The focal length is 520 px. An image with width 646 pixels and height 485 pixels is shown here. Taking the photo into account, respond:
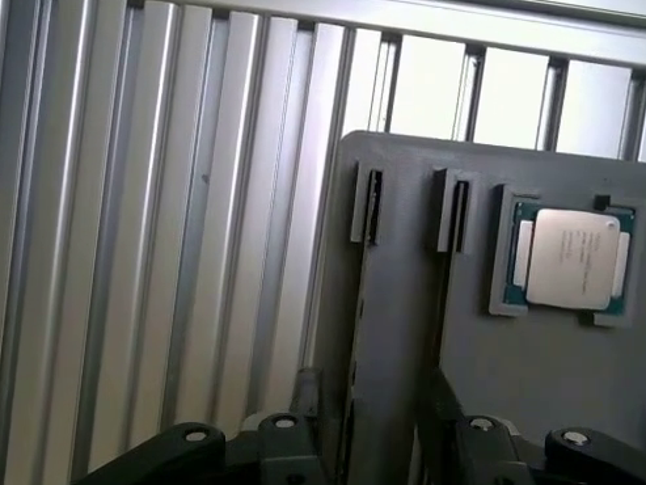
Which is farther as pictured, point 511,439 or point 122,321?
point 122,321

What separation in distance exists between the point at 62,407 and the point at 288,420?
18.7cm

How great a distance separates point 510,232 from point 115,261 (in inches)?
7.19

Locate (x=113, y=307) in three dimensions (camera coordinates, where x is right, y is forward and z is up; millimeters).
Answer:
(-100, 247, -31)

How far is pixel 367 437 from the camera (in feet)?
0.789

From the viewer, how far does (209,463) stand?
0.096 meters

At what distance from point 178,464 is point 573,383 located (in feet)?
0.674

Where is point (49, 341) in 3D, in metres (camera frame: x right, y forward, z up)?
(-0.131, 0.248, -0.047)

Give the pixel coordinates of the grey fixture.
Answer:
(539,413)

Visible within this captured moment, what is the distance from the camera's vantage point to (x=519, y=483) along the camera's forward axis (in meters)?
0.082

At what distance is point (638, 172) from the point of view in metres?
0.234

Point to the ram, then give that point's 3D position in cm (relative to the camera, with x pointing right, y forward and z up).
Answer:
(359, 336), at (1.7, 23.9, -4.3)

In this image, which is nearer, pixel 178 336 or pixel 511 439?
pixel 511 439

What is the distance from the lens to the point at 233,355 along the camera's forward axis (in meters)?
0.247

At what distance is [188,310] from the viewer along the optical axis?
0.249 metres

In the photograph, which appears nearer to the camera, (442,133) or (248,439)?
(248,439)

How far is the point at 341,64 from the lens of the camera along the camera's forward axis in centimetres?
24.2

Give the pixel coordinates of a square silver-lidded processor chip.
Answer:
(566, 258)

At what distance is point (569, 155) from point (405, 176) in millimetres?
76

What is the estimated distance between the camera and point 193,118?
24.4 centimetres
